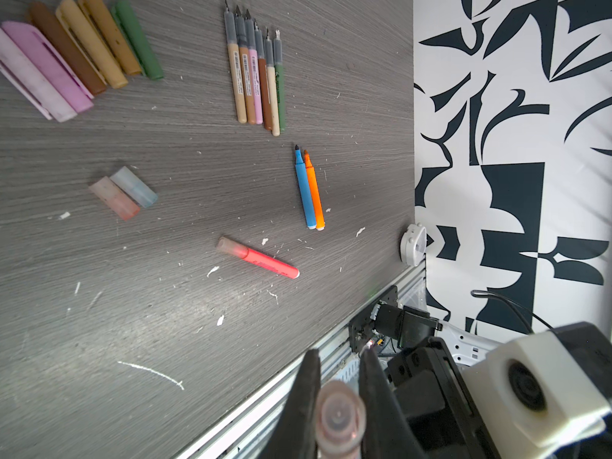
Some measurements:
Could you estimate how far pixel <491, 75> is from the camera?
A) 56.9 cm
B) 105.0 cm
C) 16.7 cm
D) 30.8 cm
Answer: A
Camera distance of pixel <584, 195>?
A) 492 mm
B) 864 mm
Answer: A
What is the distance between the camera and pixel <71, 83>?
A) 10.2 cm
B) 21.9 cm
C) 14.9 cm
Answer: B
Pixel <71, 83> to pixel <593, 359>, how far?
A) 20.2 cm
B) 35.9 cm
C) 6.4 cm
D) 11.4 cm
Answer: B
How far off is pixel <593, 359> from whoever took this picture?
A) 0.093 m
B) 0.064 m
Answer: A
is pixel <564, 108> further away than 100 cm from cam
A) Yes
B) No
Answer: B
